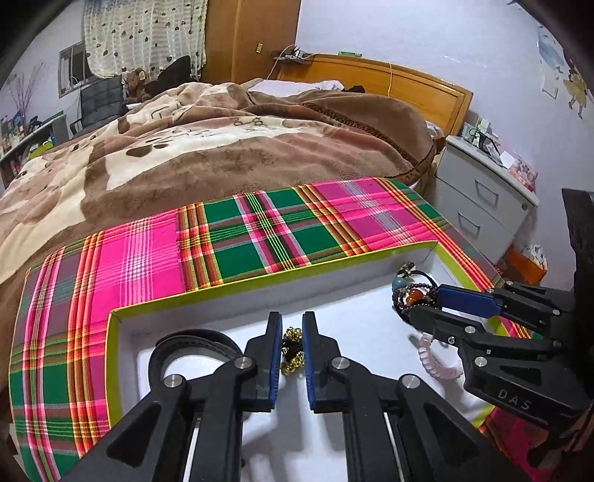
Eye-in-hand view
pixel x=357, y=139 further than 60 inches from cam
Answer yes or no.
no
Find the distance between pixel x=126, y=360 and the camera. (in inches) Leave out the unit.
4.3
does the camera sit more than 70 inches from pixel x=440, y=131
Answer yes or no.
no
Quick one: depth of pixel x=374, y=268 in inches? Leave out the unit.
7.1
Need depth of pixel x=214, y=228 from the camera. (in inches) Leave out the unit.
8.5
